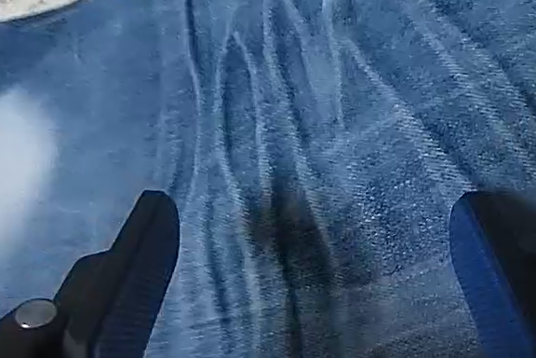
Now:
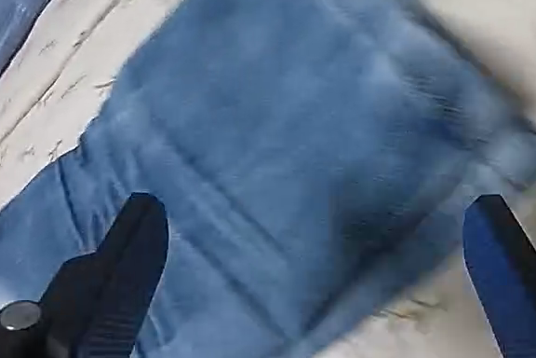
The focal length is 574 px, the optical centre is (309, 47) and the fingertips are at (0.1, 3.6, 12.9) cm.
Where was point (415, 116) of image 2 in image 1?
out of view
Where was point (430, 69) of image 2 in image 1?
out of view
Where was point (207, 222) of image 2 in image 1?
[469, 108]
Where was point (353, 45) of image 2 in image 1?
out of view
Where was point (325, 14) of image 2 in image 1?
out of view
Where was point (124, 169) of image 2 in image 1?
out of view
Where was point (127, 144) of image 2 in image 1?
out of view
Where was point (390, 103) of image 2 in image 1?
out of view
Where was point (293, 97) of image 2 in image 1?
out of view
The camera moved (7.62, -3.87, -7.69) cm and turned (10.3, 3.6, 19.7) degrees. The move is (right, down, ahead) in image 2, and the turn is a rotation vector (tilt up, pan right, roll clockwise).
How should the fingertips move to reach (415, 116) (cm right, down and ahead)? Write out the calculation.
In image 1: out of view, so can't triangulate
Estimated depth ~ 18.3 cm
Right of the camera = (x - centre x) * depth / focal length = (415 - 309) * 18.3 / 574 = 3.4 cm
Down from the camera = (y - centre y) * depth / focal length = (116 - 47) * 18.3 / 574 = 2.2 cm
From the fingertips = (right, down, depth) - fingertips = (3.4, 2.2, 18.3) - (0.1, 3.6, 12.9) = (3.3, -1.4, 5.4) cm
Would closing now pinch that exact spot? no
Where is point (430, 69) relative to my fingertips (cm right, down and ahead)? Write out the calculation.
In image 1: out of view, so can't triangulate
Estimated depth ~ 18.7 cm
Right of the camera = (x - centre x) * depth / focal length = (430 - 309) * 18.7 / 574 = 3.9 cm
Down from the camera = (y - centre y) * depth / focal length = (69 - 47) * 18.7 / 574 = 0.7 cm
From the fingertips = (right, down, depth) - fingertips = (3.9, 0.7, 18.7) - (0.1, 3.6, 12.9) = (3.8, -2.9, 5.8) cm
Would closing now pinch that exact spot? no
